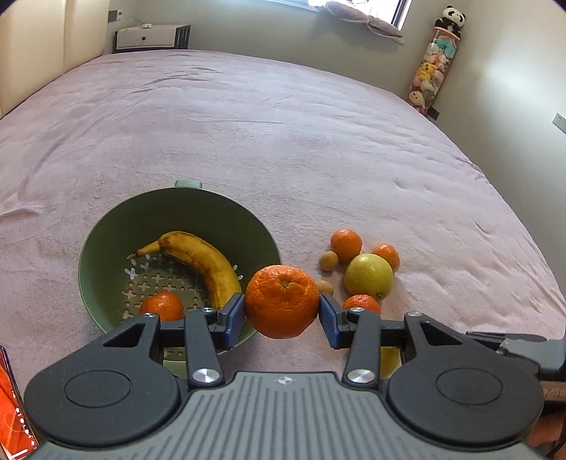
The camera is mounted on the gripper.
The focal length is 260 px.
distance from camera to the surface at (x=207, y=132), in cm?
52.9 cm
Determine whether the surface at (x=92, y=269) is located at a distance greater than 10 cm from the camera.
yep
Judging from the image, how far is the surface at (x=328, y=203) from the surface at (x=207, y=132), in cm?
30.9 cm
What's the range from the camera to the surface at (x=231, y=218), in cm?
29.4 cm
